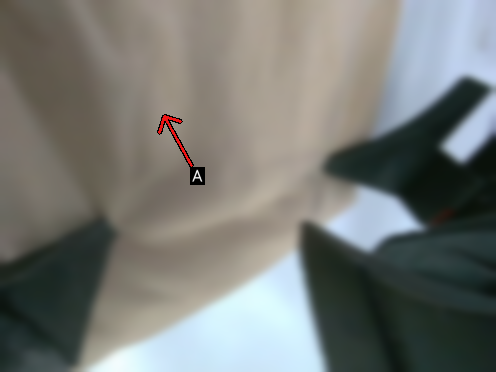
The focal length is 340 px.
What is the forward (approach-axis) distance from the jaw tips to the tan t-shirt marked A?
Measured along the approach axis, the fingertips are short of the tan t-shirt marked A by 0.041 m.
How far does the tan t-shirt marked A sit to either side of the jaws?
Laterally, the tan t-shirt marked A lies away from the gripper tips by 0.017 m left.
